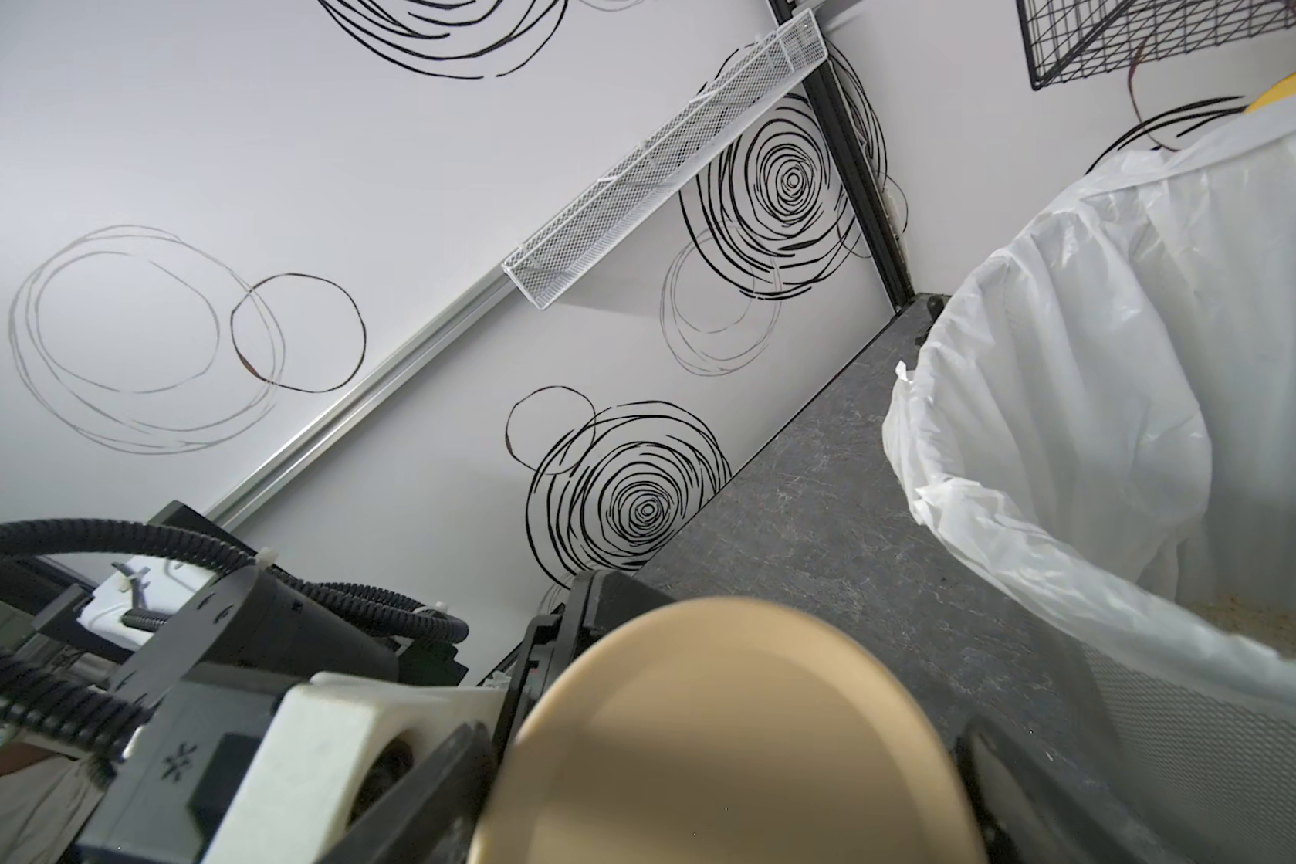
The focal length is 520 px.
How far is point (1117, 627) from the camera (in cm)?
13.9
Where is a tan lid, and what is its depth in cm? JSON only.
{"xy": [721, 760], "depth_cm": 8.4}
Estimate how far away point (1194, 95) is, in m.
0.44
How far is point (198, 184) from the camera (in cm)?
49.2
